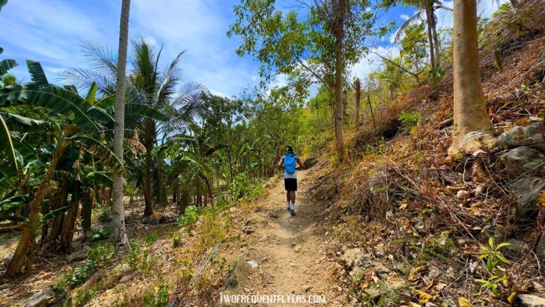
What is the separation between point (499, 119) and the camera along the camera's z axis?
3604mm

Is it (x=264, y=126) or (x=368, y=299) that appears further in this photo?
(x=264, y=126)

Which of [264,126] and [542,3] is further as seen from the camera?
[264,126]

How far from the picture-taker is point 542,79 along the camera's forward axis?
3.71 metres

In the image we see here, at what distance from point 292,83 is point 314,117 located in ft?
45.9

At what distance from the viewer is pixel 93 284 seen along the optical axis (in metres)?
4.57

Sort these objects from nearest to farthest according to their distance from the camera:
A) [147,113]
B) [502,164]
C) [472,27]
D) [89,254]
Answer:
[502,164], [472,27], [89,254], [147,113]

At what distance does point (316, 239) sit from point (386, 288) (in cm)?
191

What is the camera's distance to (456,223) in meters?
2.63

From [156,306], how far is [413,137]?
5652 millimetres

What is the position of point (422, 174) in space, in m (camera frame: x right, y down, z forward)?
(2.46, 0.34, 3.50)

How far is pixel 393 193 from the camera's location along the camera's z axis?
3.66 metres

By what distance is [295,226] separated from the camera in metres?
5.18

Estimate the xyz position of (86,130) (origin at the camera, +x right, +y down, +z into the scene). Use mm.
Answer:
(-5430, -676, 6211)

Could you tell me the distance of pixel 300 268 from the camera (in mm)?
3670

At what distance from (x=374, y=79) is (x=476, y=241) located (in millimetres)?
15139

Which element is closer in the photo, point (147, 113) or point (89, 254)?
point (89, 254)

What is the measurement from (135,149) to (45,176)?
8.08 ft

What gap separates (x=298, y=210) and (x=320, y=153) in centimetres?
747

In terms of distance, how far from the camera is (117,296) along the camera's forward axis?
3777 mm

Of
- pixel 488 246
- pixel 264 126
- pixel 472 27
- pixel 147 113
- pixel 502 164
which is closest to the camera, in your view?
pixel 488 246

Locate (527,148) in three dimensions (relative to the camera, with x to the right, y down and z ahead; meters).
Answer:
(3.12, -0.06, 2.60)

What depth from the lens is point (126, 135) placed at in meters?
8.06
